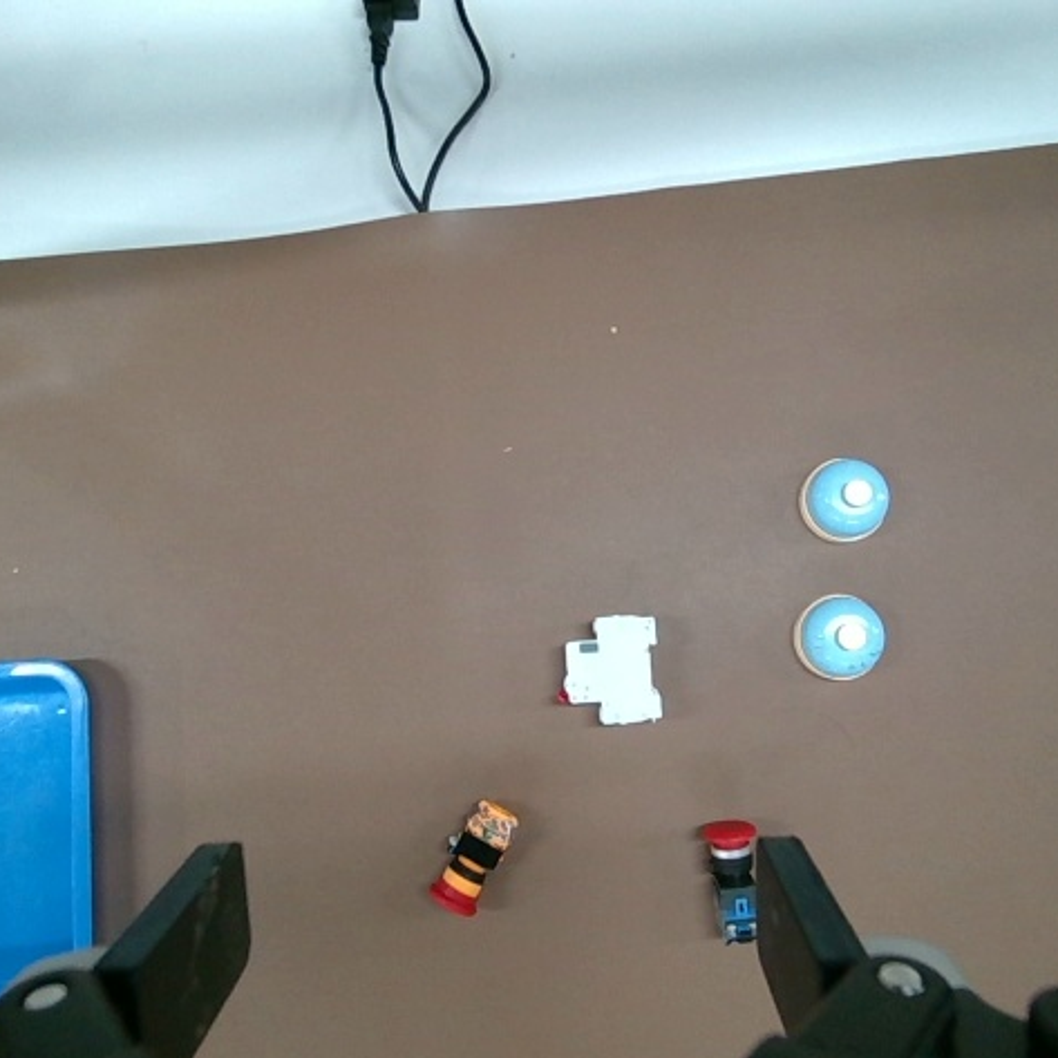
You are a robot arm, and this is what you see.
- Would you mind estimating how wide the light-blue bell @ (844, 493) is? (in m) Just the number.
= 0.065
- Work out how far the light-blue bell @ (844, 493) is from the camera's viewpoint. (in m) Just the number.
= 0.649
